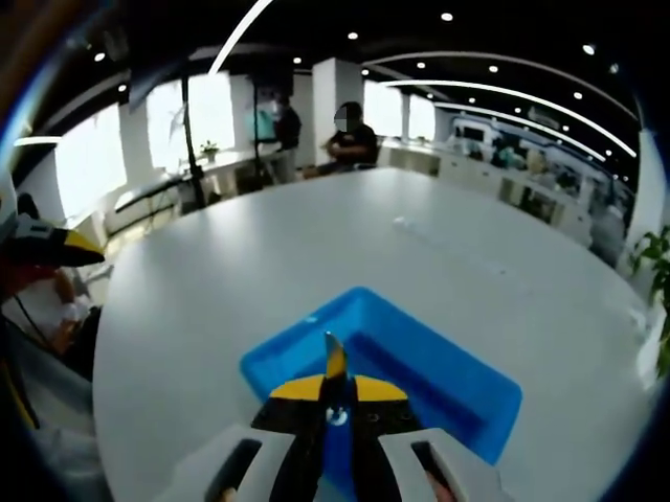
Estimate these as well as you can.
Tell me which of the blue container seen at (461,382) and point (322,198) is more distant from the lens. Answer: point (322,198)
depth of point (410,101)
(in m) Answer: about 3.505 meters
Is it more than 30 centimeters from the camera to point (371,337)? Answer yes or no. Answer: no
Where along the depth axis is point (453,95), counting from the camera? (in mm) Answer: about 3165 millimeters
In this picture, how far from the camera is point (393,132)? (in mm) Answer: about 3773 millimeters
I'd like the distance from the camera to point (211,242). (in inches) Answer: about 15.3 inches
